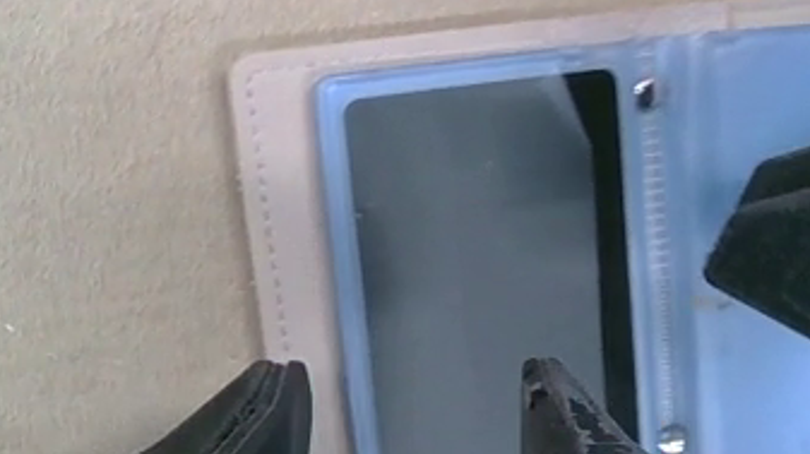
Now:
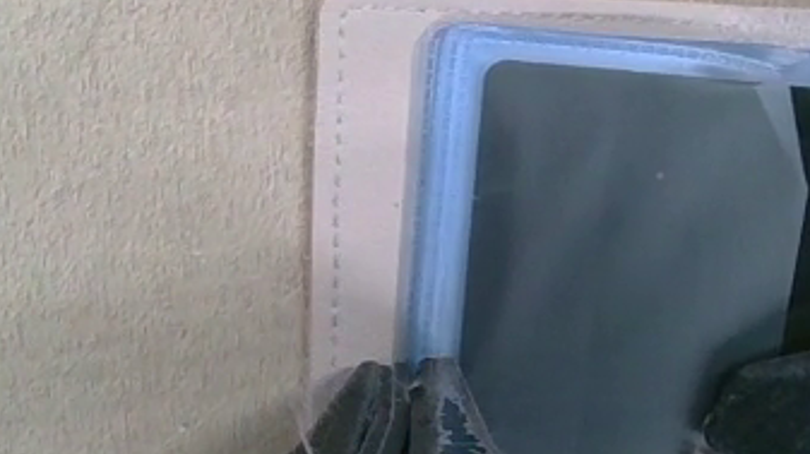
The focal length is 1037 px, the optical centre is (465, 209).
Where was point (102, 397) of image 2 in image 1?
[167, 333]
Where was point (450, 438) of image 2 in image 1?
on the gripper
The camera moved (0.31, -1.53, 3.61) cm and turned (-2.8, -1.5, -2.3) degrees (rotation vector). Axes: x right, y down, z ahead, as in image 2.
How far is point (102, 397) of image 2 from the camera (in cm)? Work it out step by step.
Match in image 1: (167, 333)
Lens distortion: small
Corrected for the turn = (167, 333) rotated by (2.8, 1.5, 2.3) degrees = (194, 270)
Shift in y = 270 - 397 = -127 px
Pixels from centre = 270 - 209 = 61 px
Depth = (focal length × move down - pixels from centre × move ahead) / shift = (1037 × (-1.53) - 61 × 3.61) / (-127) = (-1586.61 - 220.21) / (-127) = -1806.82 / (-127) = 14.2 cm
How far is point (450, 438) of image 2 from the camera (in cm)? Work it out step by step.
Match in image 1: it moves with the camera, so can't triangulate
Depth ≈ 10.8 cm
